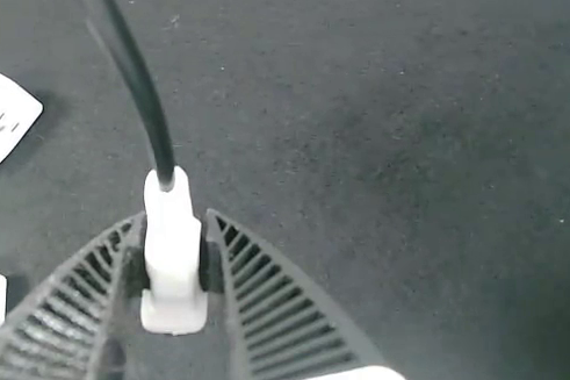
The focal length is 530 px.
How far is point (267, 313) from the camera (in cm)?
9.7
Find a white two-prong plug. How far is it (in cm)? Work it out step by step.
Pixel: (170, 267)
Edges: (144, 251), (199, 251)
Apparent size = 199 - 144 = 55 px
True size: about 1.3 cm
Distance = focal length * true size / apparent size = 530 * 1.3 / 55 = 12.5 cm
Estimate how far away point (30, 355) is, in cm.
8.7
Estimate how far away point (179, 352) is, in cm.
22.3
